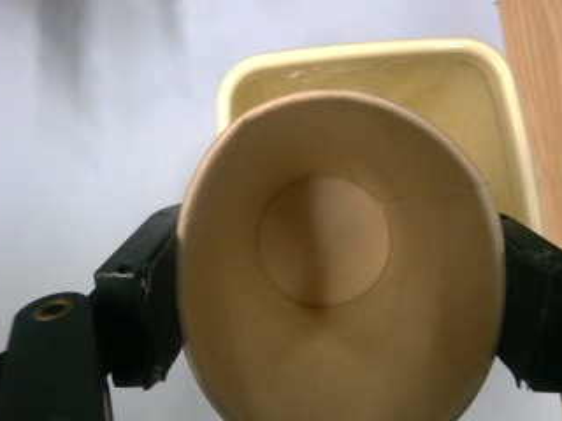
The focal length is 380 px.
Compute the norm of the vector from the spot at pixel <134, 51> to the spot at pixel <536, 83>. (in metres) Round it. That's roughly 0.39 m.
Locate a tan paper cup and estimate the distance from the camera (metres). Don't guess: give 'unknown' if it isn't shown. <338, 255>, 0.15 m
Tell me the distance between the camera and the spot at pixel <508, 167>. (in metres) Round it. It's roughly 0.20 m from the lens.
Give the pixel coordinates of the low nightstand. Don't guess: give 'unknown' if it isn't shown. unknown
